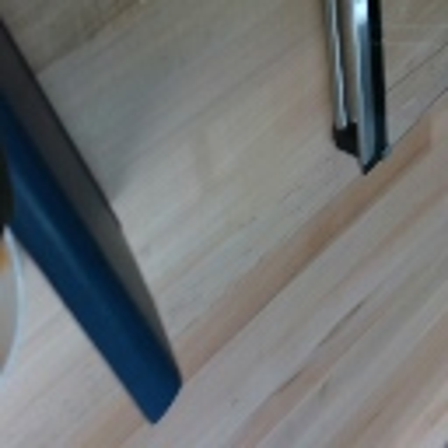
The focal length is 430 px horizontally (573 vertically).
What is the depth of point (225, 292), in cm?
34.6
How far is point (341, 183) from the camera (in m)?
0.376
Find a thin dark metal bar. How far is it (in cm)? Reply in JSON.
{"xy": [355, 78], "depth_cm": 31.6}
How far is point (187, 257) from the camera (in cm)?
32.0
